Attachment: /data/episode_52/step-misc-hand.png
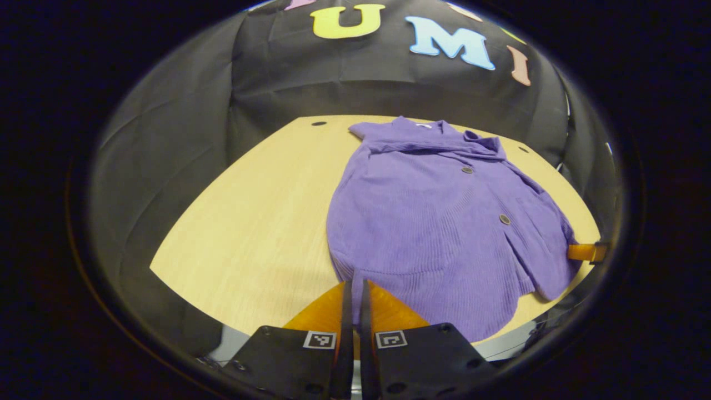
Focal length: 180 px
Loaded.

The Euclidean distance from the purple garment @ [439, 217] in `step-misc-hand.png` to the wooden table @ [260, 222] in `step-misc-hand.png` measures 25.0 centimetres.
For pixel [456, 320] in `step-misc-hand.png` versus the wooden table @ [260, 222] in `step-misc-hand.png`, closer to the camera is pixel [456, 320] in `step-misc-hand.png`.
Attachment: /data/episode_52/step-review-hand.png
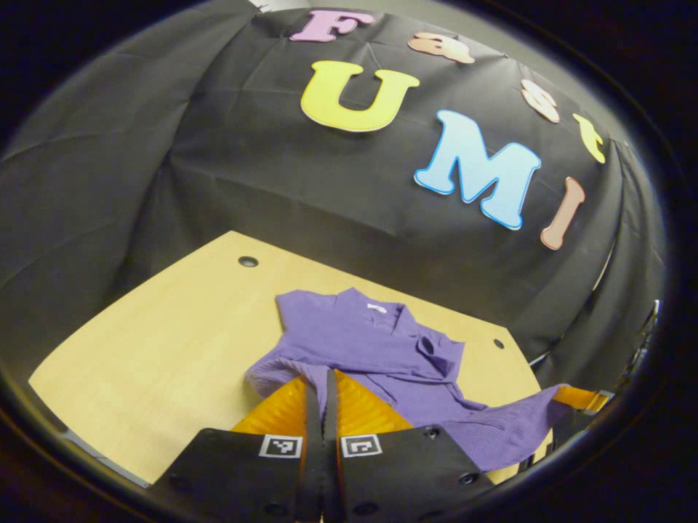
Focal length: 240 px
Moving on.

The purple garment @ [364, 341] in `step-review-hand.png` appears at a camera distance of 45.8 centimetres.
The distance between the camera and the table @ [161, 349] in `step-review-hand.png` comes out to 26.6 centimetres.
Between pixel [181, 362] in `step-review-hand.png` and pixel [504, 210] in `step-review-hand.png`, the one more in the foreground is pixel [181, 362] in `step-review-hand.png`.
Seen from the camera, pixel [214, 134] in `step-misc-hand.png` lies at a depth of 66.5 centimetres.
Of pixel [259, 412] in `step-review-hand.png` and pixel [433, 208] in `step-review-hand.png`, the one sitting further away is pixel [433, 208] in `step-review-hand.png`.
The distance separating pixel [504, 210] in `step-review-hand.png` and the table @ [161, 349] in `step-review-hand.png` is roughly 96.1 centimetres.
